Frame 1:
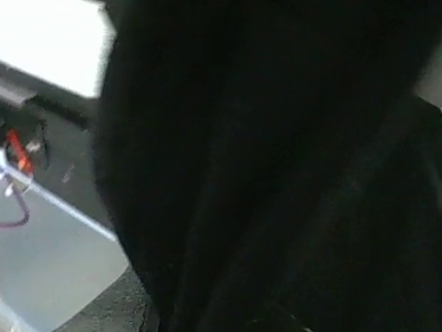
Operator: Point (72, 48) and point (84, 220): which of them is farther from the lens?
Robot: point (84, 220)
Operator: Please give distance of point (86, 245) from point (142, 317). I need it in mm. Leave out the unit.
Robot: 617
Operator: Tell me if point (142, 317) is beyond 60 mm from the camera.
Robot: Yes.
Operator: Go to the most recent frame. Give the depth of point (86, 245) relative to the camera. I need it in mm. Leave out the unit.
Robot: 677
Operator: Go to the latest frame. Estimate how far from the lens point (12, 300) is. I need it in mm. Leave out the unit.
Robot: 947
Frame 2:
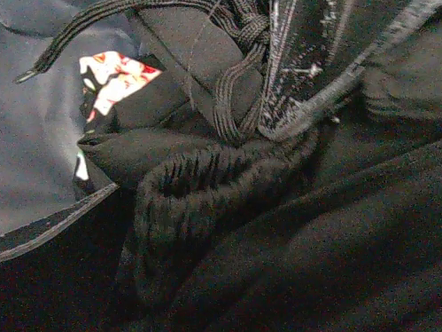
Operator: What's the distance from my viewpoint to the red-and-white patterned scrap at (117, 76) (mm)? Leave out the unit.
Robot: 239
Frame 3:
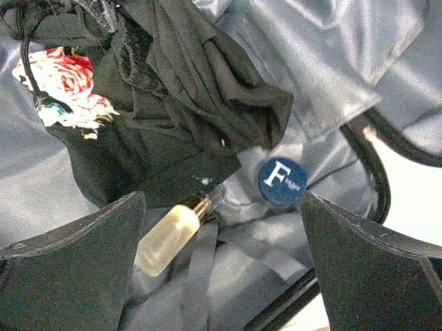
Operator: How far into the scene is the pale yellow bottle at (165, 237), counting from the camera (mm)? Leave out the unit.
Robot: 274
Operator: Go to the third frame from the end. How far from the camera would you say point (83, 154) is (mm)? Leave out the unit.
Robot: 599
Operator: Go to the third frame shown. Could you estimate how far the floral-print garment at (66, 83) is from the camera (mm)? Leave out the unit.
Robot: 301
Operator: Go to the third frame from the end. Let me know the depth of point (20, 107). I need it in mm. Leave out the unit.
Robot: 641
